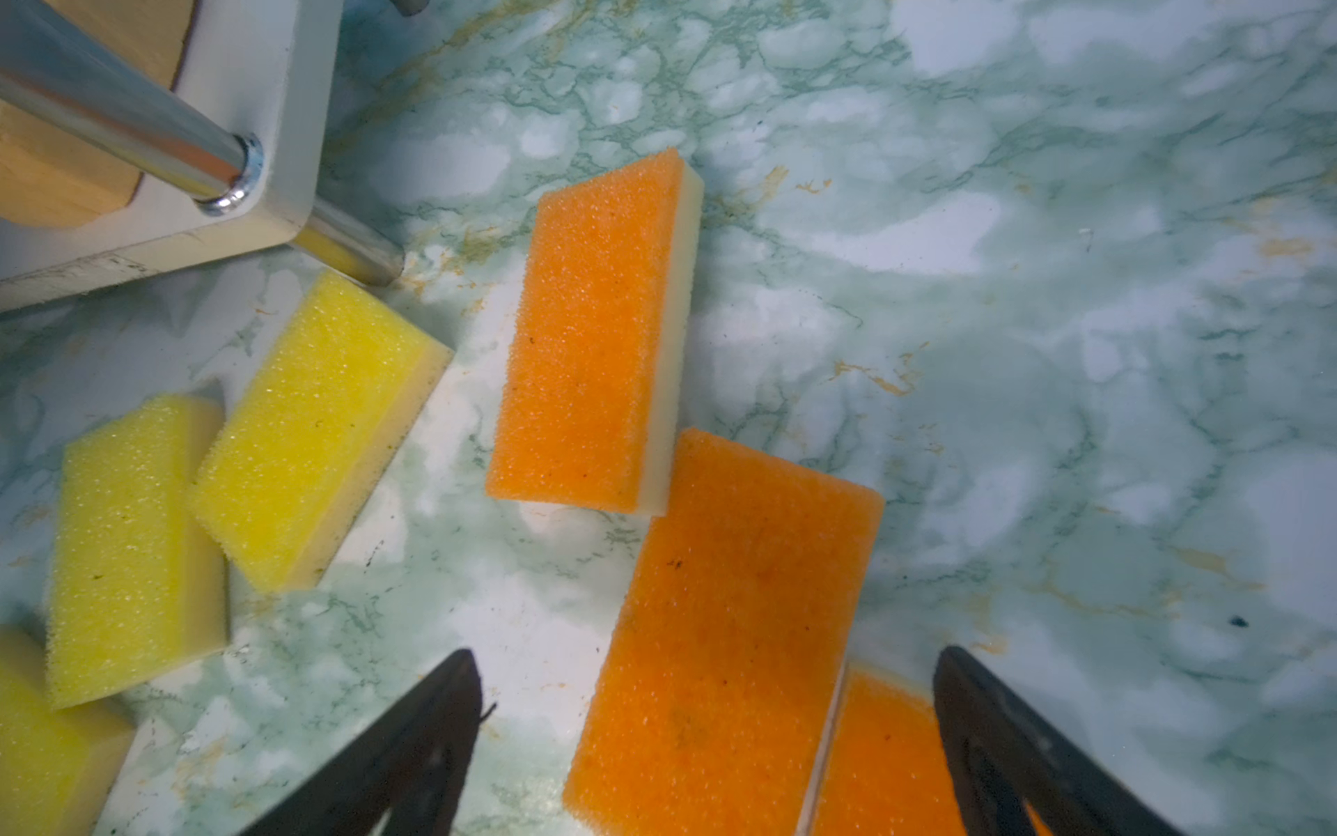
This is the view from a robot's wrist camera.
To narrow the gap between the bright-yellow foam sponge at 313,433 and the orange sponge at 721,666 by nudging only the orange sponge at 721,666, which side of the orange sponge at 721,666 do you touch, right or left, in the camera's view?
right
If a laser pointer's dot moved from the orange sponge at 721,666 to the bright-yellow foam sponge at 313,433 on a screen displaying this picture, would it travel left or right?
left
